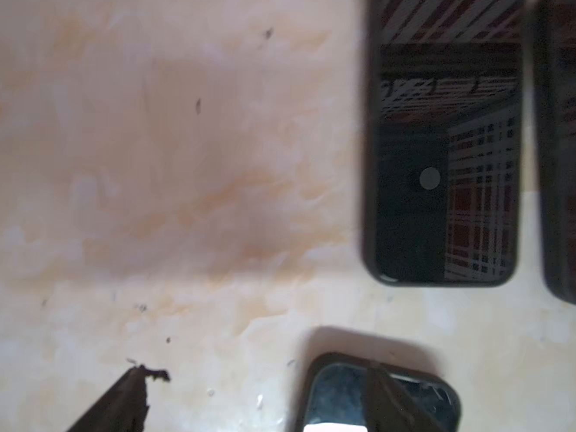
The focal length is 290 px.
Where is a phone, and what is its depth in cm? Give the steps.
Pixel: (446, 8)
Edge pixels: (366, 120), (520, 123)
Size in pixels = sqrt((520 - 366)**2 + (123 - 120)**2) = 154 px
Real size ~ 7.5 cm
Distance = focal length * real size / size in pixels = 290 * 7.5 / 154 = 14.1 cm
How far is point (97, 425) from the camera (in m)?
0.07
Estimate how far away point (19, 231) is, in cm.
13.9
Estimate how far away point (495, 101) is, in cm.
14.0
